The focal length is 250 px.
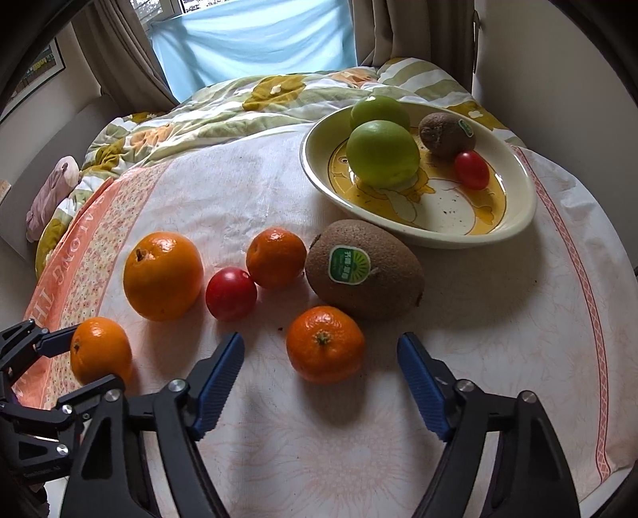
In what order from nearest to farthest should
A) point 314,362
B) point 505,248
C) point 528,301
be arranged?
1. point 314,362
2. point 528,301
3. point 505,248

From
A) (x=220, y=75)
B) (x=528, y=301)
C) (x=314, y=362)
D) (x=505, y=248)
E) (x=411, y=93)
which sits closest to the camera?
(x=314, y=362)

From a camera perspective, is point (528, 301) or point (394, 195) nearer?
point (528, 301)

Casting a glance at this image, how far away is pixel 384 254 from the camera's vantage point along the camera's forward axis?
112mm

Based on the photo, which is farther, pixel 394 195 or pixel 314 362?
pixel 394 195

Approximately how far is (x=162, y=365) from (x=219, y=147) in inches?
10.34

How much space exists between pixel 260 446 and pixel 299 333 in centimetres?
7.1

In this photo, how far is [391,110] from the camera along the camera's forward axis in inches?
6.67

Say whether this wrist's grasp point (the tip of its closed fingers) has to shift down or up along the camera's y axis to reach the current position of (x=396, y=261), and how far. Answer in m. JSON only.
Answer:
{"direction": "up", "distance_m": 0.041}

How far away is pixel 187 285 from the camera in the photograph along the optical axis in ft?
0.443

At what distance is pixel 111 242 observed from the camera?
21.5 cm

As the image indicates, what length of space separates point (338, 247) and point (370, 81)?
1.043 meters

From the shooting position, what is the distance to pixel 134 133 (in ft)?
2.474

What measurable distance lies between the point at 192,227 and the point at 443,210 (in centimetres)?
21.0

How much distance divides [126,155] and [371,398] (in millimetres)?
1173

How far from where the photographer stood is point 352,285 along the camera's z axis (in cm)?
11.4

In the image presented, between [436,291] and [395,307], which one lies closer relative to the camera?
[395,307]

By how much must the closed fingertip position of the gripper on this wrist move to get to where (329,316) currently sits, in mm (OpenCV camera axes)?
(3, -16, -18)

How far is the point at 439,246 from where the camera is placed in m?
0.127

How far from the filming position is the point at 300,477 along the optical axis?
0.095 m

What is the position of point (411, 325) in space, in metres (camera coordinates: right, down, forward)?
(0.053, 0.031, 0.131)

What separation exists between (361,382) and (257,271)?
8.4cm

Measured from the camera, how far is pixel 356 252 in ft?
0.373

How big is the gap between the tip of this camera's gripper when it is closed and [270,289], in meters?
0.042

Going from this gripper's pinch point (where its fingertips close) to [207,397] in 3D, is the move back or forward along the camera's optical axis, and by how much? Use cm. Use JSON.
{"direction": "back", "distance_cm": 6.0}

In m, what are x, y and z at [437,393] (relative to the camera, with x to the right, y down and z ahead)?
(0.040, 0.041, 0.068)

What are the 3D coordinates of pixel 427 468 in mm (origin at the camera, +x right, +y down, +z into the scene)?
(57, 104, 88)
